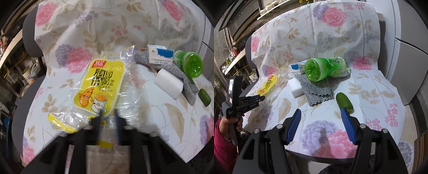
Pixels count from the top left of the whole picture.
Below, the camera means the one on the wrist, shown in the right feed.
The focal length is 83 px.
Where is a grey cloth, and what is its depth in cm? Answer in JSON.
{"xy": [317, 88], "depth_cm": 23.8}
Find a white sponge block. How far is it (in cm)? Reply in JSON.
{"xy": [296, 87], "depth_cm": 24.9}
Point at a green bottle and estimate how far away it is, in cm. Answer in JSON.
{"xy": [325, 69], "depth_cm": 21.5}
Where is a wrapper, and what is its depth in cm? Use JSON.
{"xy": [268, 83], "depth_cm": 30.3}
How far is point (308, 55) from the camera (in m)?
0.371
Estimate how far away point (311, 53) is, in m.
0.364
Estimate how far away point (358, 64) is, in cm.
34.9
